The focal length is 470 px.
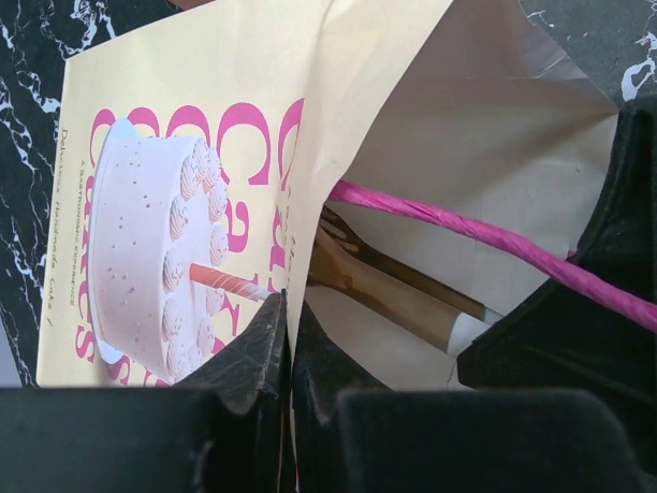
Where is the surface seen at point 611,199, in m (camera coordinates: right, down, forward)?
(0.072, -0.012, 0.123)

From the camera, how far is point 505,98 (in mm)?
263

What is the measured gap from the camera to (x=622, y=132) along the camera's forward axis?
0.387ft

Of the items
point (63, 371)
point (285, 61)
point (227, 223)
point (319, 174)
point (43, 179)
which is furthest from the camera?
point (43, 179)

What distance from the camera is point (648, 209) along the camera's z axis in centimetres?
11.8

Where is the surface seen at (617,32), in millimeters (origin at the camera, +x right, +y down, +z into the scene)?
(149, -110, 249)

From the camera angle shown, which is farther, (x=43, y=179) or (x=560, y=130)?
(x=43, y=179)

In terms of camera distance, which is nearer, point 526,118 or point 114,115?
point 114,115

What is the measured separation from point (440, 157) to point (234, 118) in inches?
5.59

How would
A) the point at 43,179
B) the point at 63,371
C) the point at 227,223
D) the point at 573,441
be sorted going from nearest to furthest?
the point at 573,441 < the point at 227,223 < the point at 63,371 < the point at 43,179

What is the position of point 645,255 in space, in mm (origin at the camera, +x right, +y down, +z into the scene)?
(80, 2, 122)

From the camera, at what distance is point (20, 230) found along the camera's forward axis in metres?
0.453

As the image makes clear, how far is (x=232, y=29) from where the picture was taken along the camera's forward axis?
0.174 meters

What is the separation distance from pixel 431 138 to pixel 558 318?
15.2cm

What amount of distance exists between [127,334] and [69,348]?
2.74 inches

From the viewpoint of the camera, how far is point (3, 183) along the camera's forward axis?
18.30 inches

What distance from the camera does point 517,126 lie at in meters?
0.263

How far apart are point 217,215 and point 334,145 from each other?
7.6 centimetres

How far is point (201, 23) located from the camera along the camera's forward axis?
0.609 feet

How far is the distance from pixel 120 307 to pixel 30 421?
0.197 m

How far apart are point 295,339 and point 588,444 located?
2.96 inches

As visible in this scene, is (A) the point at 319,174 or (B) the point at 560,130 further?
(B) the point at 560,130

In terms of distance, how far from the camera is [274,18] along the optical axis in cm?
16.0
